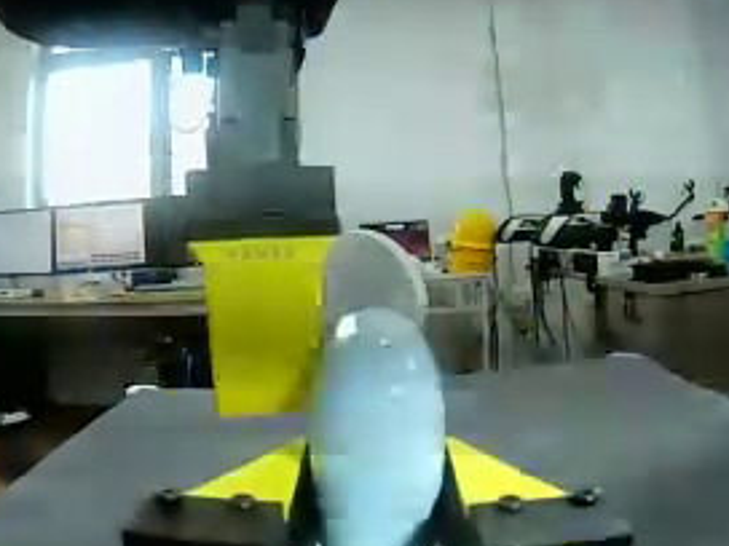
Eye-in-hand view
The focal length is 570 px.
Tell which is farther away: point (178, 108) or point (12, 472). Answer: point (178, 108)
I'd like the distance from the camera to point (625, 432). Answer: 0.45 metres
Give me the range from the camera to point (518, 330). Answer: 2.48 metres
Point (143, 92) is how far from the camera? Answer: 2.79 metres
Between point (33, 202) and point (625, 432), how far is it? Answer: 3.05 metres
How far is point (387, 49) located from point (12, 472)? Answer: 2.63 metres
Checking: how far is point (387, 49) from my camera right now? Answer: 2.72 metres
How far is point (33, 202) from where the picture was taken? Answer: 2.67 metres
